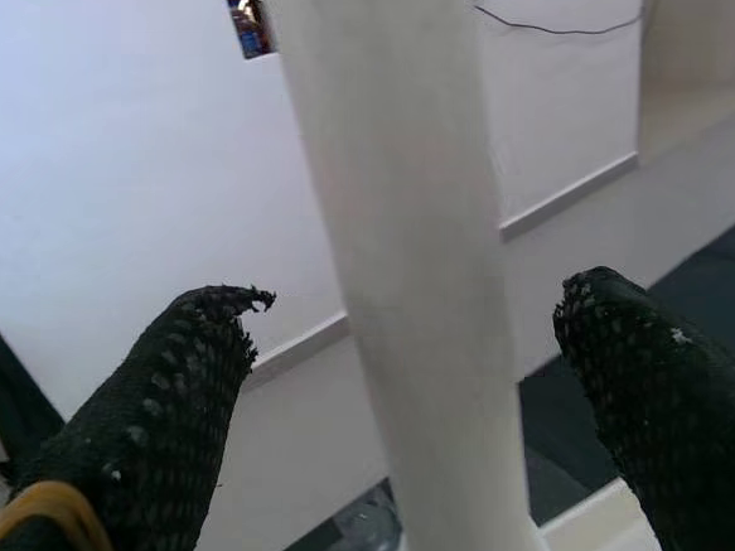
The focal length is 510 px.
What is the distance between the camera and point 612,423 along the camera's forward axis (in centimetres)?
7.9

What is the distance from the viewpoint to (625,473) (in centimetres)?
7.8

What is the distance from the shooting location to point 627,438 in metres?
0.08

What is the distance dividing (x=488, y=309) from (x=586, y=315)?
17 millimetres

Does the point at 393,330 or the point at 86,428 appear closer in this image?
the point at 86,428

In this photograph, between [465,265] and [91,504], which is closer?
[91,504]

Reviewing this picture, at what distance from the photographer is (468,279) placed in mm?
92

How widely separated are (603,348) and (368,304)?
0.04 m

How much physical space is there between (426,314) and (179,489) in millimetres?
49

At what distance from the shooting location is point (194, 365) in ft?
0.25

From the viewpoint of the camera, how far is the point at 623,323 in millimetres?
81

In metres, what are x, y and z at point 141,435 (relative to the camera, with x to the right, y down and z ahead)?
(-0.027, 0.019, 0.061)

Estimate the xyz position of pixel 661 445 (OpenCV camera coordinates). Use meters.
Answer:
(0.040, 0.023, 0.069)

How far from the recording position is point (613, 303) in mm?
85

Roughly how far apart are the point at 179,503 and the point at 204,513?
1.1 centimetres

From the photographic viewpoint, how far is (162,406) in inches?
2.59

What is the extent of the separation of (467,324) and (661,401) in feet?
0.11

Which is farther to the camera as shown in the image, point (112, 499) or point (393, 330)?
point (393, 330)

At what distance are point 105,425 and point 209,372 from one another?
0.063 ft

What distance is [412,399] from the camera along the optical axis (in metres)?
0.10

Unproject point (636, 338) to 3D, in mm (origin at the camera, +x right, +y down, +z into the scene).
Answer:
(41, 10, 78)
